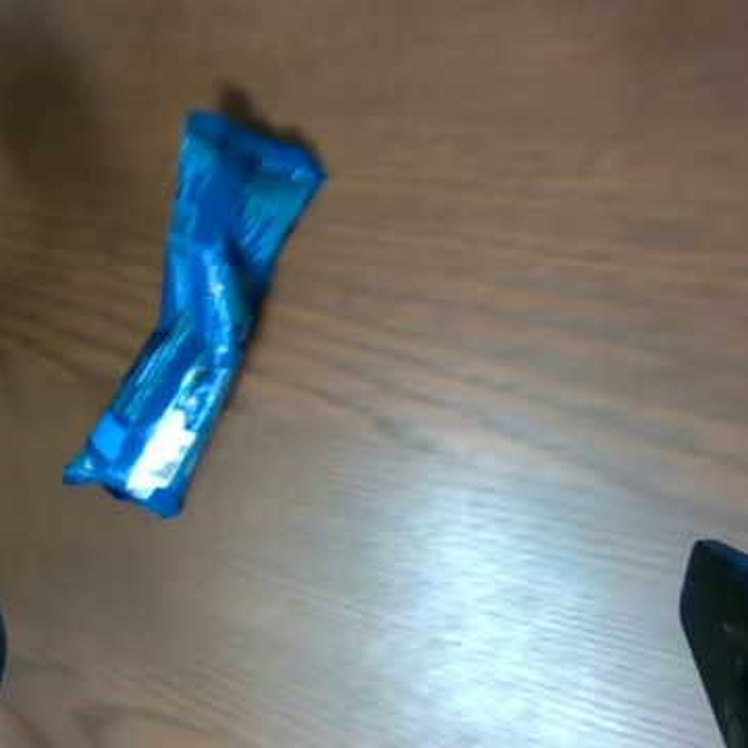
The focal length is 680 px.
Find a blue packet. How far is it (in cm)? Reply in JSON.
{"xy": [248, 175], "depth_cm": 27.1}
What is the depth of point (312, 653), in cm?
32.5
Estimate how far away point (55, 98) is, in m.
0.334
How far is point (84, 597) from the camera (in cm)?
38.9
